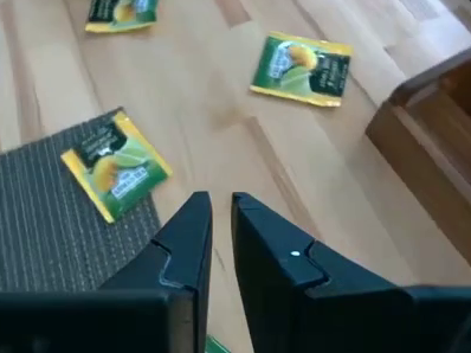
> the yellow-edged green tea sachet at (302,72) how wide
a. 0.076 meters b. 0.047 meters
a
> depth from camera for the yellow-edged green tea sachet at (302,72)
a. 0.091 meters b. 0.218 meters c. 0.338 meters d. 0.141 meters
c
